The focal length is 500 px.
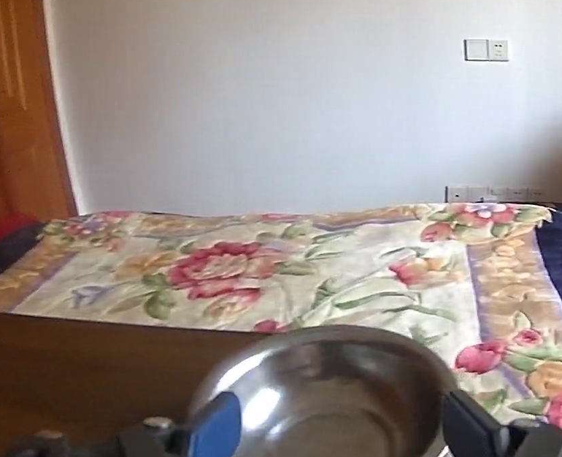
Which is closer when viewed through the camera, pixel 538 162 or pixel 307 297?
pixel 307 297

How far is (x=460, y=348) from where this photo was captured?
72.8cm

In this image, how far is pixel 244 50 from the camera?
76.80 inches

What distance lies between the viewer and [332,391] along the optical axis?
257mm

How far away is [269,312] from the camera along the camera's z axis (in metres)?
0.92

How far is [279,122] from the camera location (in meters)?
2.02

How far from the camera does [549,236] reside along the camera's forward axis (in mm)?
1006

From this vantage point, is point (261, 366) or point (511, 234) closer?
point (261, 366)

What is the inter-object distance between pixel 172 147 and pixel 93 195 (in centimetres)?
53.0

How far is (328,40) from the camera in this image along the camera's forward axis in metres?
1.85

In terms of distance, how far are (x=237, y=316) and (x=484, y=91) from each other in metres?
1.36

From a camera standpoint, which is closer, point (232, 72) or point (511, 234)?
point (511, 234)

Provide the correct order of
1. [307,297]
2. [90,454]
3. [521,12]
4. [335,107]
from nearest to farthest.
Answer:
[90,454] → [307,297] → [521,12] → [335,107]

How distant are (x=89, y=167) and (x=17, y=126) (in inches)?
18.18

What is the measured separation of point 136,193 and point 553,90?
6.100 ft

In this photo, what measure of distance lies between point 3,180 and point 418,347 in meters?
1.37

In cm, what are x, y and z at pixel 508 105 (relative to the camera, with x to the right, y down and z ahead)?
(84.4, -48.9, 172.9)

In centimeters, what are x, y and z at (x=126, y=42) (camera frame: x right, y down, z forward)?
(-70.3, -83.9, 207.3)

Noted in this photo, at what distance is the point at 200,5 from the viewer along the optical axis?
1930mm

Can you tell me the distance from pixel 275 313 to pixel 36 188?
165.2 centimetres

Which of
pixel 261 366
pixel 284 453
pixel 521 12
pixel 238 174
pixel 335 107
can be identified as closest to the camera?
pixel 284 453

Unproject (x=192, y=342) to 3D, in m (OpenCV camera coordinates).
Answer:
(-0.065, 0.081, 0.354)

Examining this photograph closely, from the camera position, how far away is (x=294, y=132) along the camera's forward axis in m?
2.01
